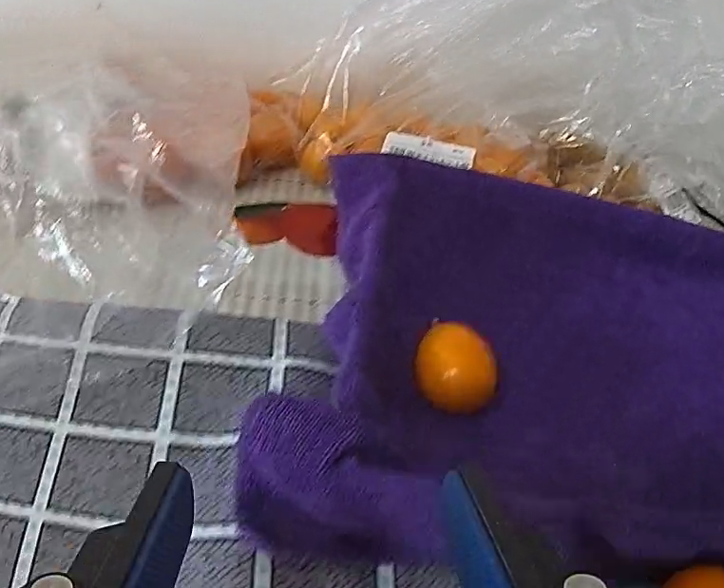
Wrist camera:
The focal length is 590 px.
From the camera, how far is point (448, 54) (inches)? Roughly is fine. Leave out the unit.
14
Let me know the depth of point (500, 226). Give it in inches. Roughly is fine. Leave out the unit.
12
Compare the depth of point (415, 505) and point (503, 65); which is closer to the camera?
point (415, 505)
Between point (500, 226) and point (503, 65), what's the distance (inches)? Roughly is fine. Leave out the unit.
5
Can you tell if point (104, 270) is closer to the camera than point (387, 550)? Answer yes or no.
no
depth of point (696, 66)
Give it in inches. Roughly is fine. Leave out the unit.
14
